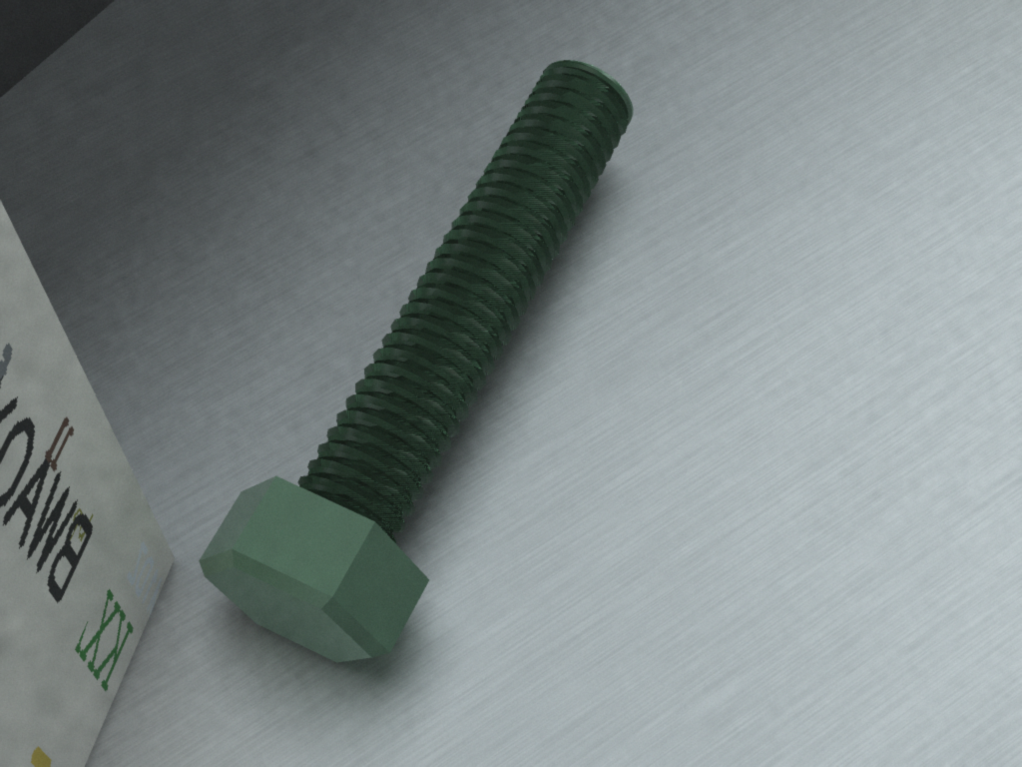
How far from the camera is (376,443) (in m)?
0.28

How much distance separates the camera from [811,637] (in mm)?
289

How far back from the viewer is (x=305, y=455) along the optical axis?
30.5 centimetres

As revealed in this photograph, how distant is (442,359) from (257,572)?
0.05 meters

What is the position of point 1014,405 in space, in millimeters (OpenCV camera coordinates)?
(93, 4, 310)

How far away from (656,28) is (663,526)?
112mm

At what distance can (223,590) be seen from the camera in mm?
279

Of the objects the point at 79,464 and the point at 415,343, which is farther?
the point at 415,343

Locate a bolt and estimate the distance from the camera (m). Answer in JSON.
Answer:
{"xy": [418, 388], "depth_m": 0.284}

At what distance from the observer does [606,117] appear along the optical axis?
0.31m

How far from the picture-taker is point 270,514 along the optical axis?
0.871ft

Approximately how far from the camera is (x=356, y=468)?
10.92 inches

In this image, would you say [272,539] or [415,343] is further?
[415,343]

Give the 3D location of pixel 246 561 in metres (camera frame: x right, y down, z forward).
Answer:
(-0.042, 0.028, 0.263)

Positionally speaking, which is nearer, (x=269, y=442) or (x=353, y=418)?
(x=353, y=418)

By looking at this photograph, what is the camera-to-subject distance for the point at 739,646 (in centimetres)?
28.8

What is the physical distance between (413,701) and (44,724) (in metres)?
0.06

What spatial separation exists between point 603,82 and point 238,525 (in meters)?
0.11
